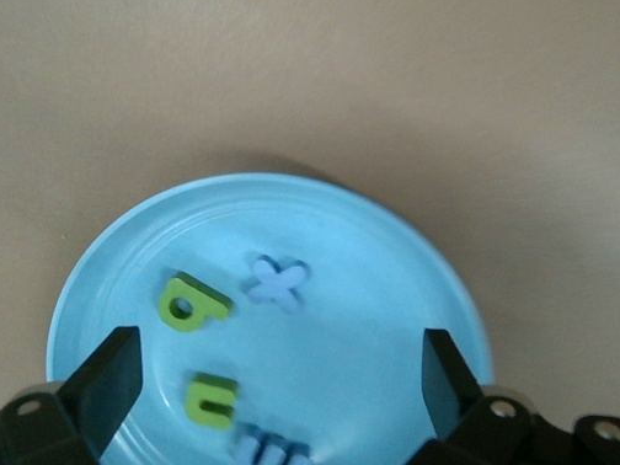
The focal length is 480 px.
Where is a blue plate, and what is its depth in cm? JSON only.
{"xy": [325, 373], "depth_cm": 23.4}
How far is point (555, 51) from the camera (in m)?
0.208
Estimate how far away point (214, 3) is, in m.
0.211
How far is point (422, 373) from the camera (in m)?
0.149
